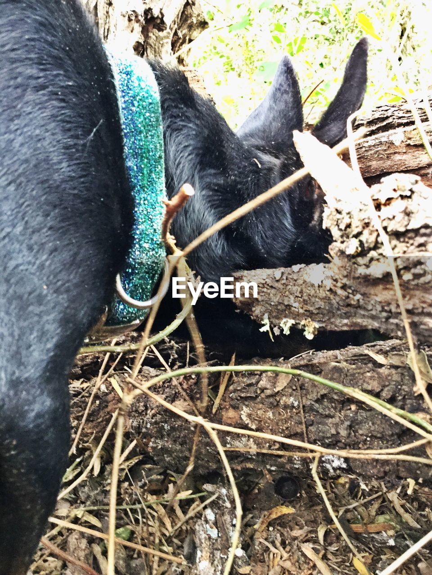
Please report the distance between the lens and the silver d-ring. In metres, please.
Roughly 0.551 m from the viewpoint.
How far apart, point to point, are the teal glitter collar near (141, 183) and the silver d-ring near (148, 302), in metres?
It comes to 0.087 m.
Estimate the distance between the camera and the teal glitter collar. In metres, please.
About 0.537 m from the camera.
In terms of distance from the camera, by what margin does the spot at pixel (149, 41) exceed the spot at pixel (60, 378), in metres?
About 0.309 m.
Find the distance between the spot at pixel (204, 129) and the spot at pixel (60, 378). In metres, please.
About 0.251 m, straight-line.
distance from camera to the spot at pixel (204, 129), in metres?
I'd say 0.613 m.
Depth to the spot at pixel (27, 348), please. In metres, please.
Roughly 0.455 m from the viewpoint.
